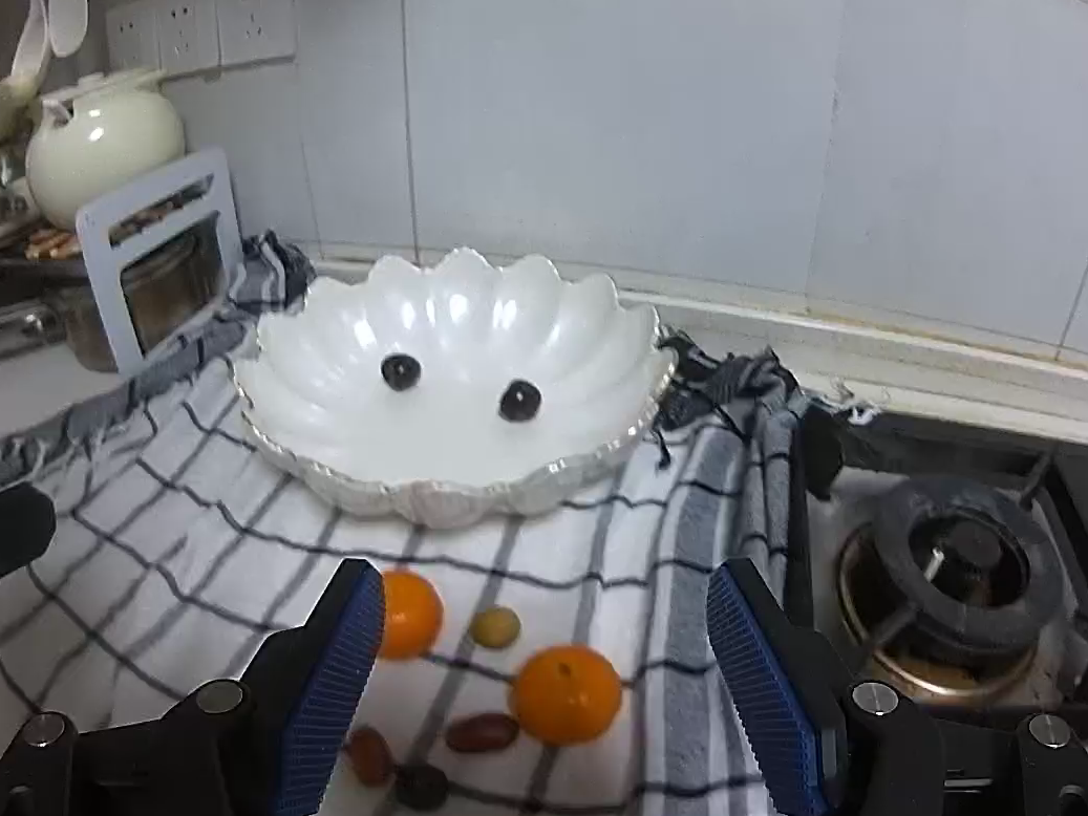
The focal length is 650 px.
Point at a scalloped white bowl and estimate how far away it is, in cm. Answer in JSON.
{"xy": [621, 333], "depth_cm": 46.8}
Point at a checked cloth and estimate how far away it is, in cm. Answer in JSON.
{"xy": [169, 512], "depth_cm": 36.6}
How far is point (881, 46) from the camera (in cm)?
37.1
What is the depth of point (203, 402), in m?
0.453
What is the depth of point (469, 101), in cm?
47.7
